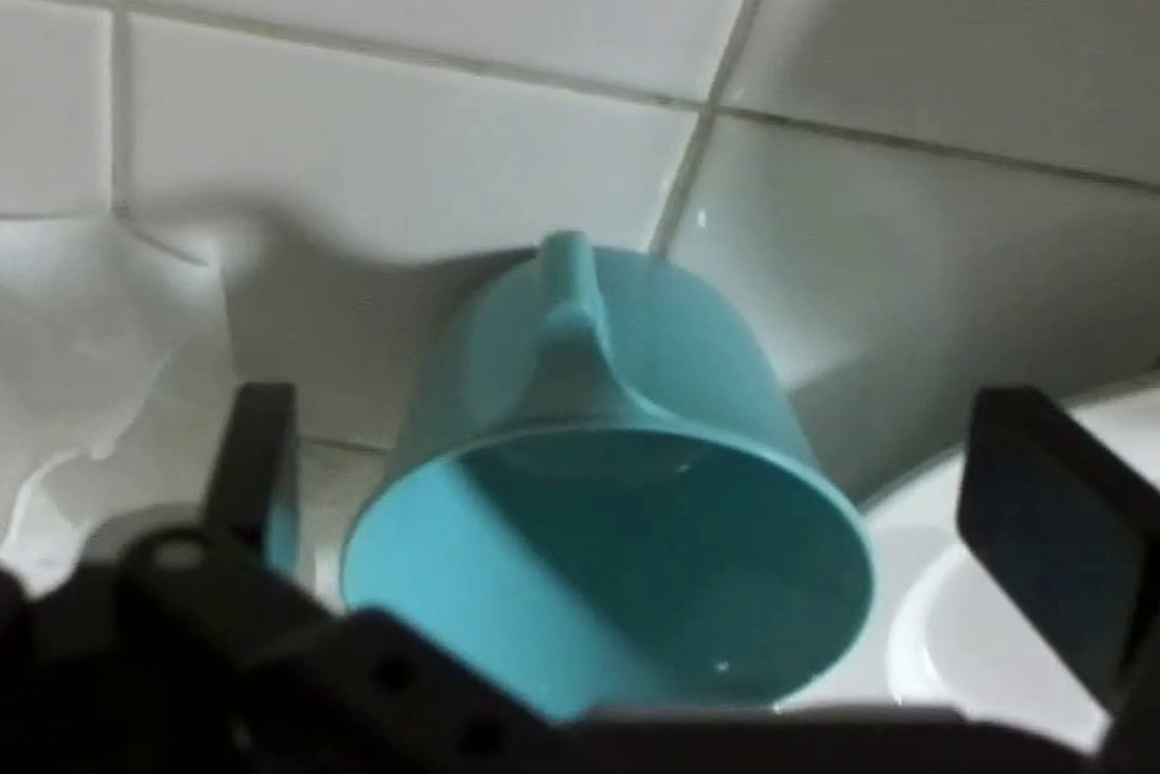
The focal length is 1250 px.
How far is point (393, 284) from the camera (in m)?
0.267
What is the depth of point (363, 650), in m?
0.094
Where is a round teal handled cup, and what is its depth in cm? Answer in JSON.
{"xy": [611, 497], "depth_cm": 28.0}
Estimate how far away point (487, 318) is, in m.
0.242
